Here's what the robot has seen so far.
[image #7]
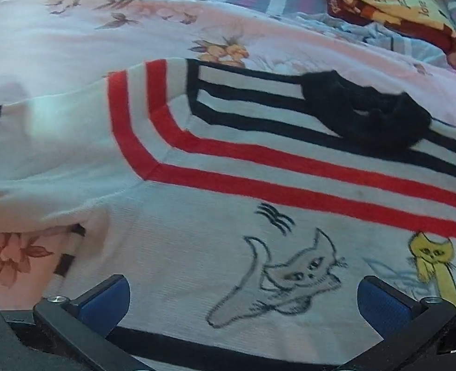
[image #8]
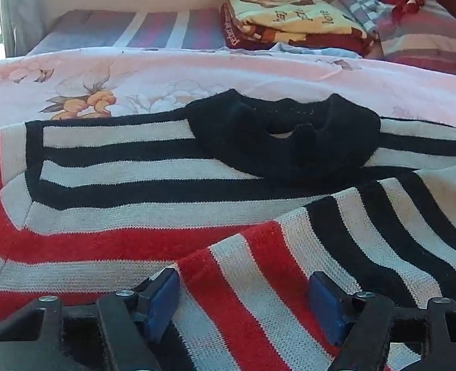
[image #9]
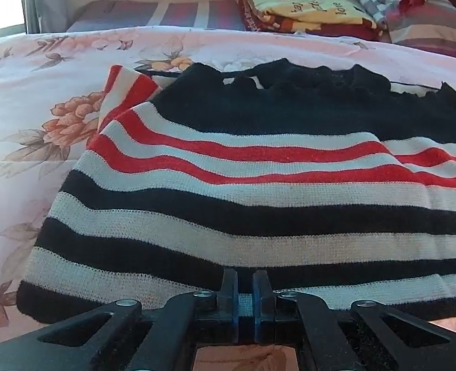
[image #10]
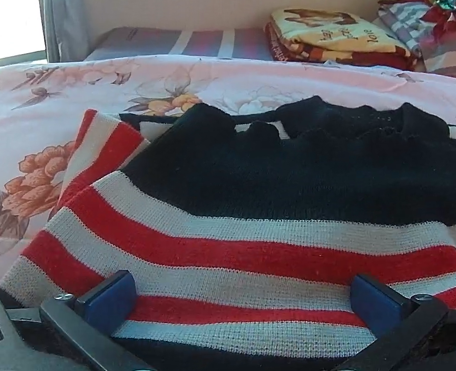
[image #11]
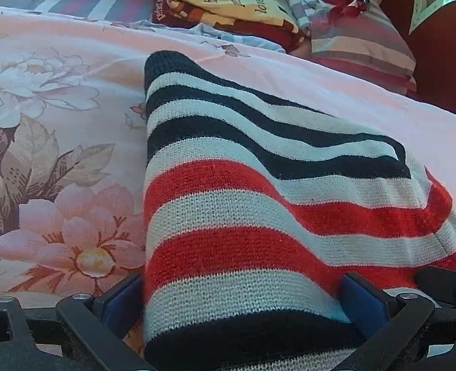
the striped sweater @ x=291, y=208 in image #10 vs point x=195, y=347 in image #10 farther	The striped sweater @ x=291, y=208 in image #10
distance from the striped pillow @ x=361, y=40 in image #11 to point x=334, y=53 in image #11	11.7 centimetres
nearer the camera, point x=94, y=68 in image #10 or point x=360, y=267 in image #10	Point x=360, y=267 in image #10
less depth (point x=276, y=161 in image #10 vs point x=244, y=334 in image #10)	Point x=244, y=334 in image #10
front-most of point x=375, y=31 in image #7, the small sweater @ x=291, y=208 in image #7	The small sweater @ x=291, y=208 in image #7
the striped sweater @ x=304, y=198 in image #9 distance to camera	19.8 centimetres
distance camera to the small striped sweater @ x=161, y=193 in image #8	20.1 centimetres
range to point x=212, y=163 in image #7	28.2 centimetres
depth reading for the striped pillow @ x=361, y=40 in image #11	108.1 centimetres
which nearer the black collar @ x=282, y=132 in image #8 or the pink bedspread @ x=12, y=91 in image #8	The black collar
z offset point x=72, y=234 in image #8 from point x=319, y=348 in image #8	3.8 centimetres
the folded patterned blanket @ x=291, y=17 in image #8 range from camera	112.3 centimetres
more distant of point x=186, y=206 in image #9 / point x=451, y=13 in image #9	Point x=451, y=13 in image #9
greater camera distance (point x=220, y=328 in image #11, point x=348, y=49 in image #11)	Point x=348, y=49 in image #11
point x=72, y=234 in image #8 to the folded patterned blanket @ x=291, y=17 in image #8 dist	117.8 centimetres
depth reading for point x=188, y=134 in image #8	24.5 centimetres
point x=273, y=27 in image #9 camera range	118.0 centimetres
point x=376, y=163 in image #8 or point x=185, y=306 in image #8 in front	Point x=185, y=306 in image #8
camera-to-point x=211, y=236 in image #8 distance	18.0 centimetres
